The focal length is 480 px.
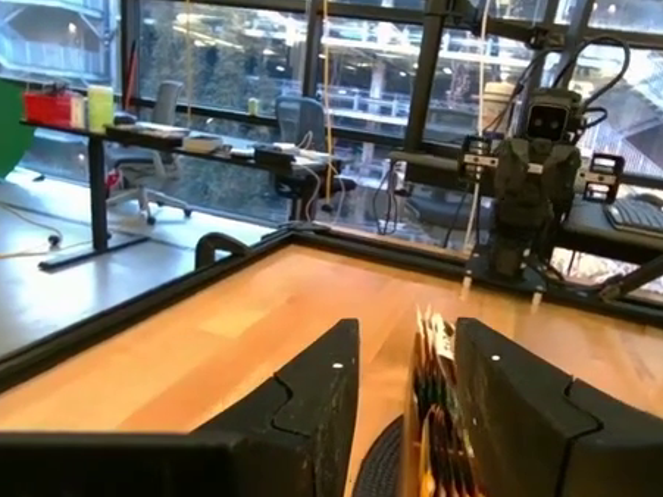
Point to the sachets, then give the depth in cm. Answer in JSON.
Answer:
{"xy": [434, 385], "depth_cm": 29.3}

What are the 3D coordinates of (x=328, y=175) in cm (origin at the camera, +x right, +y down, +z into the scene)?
(-0.9, -35.2, 232.9)

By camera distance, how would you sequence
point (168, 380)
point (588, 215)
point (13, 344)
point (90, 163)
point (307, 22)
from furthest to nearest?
point (307, 22) → point (90, 163) → point (13, 344) → point (588, 215) → point (168, 380)

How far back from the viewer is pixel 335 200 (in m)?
2.46

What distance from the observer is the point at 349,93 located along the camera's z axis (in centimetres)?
344.5

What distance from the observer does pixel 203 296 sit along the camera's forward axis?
1.964ft

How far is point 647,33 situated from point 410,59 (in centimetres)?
143.6

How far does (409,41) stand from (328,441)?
358.4 cm

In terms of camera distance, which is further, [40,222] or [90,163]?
[40,222]

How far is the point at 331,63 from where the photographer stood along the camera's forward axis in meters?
3.44

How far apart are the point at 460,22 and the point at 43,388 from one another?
112.8 centimetres

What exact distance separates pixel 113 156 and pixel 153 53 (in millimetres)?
897

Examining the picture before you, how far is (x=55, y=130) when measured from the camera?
8.148 feet

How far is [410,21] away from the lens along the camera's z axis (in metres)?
3.25

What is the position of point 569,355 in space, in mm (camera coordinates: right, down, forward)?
(286, 128, 546)

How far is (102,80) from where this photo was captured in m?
4.14

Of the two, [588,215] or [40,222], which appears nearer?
[588,215]

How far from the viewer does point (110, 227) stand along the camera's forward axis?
3.50 meters
